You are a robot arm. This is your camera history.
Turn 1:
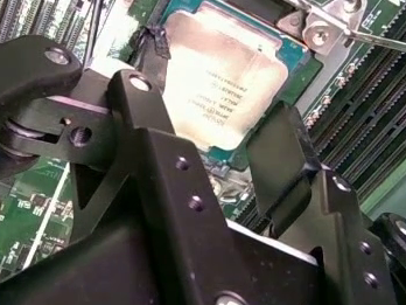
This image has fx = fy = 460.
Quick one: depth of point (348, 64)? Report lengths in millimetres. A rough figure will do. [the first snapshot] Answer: 158 mm
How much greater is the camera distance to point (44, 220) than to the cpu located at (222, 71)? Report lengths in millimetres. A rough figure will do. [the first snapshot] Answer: 48 mm
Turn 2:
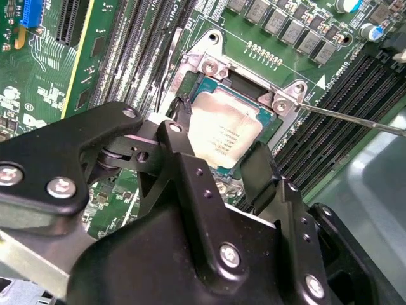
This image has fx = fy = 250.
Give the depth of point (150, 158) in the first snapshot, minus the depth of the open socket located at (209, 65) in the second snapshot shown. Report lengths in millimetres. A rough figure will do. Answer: -52 mm
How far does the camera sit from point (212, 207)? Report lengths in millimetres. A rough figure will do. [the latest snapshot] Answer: 75 mm
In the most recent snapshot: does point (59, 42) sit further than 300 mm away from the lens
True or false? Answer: False
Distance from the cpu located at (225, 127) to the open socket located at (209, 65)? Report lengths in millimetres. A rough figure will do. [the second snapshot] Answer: 37 mm
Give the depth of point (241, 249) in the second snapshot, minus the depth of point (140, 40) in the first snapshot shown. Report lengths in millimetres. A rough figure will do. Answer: -79 mm
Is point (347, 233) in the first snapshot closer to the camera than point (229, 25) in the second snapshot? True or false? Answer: True
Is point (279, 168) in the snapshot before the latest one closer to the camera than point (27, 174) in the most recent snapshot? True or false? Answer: False
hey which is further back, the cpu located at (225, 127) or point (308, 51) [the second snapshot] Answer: The cpu located at (225, 127)
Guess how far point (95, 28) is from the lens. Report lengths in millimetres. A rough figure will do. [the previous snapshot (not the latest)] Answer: 146 mm
